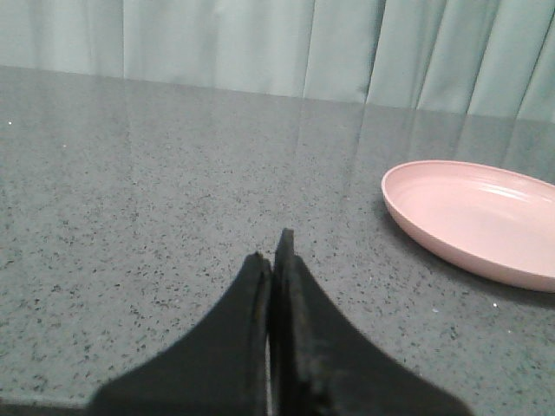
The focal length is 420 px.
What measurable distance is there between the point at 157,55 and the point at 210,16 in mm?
112

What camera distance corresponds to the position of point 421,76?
2.469 ft

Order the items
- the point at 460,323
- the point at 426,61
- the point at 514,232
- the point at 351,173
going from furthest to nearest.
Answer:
1. the point at 426,61
2. the point at 351,173
3. the point at 514,232
4. the point at 460,323

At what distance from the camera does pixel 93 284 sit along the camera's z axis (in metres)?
0.257

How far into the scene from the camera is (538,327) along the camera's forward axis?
0.864 ft

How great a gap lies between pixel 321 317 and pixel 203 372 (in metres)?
0.030

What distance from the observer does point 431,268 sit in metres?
0.308

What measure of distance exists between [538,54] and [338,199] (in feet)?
1.885

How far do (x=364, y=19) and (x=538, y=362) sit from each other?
603 millimetres

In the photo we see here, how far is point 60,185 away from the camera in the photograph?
366 mm

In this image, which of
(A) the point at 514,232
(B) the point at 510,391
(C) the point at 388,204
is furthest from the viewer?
(A) the point at 514,232

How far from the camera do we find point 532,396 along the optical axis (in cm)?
21.4

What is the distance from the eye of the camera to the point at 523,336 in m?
0.254

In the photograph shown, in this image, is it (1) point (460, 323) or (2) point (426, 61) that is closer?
(1) point (460, 323)

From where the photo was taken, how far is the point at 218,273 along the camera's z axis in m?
0.278

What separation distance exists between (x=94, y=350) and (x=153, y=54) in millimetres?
611

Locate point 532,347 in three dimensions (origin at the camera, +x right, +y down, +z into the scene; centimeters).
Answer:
(14.6, 9.1, 24.7)

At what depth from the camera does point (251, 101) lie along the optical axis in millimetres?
702

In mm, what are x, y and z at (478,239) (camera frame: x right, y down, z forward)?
(162, 41, 348)

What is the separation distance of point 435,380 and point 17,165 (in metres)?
0.383

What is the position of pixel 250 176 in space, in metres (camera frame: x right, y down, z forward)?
(-0.028, -0.012, 0.426)

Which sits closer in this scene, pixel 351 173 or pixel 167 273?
pixel 167 273

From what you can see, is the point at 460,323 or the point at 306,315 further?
the point at 460,323
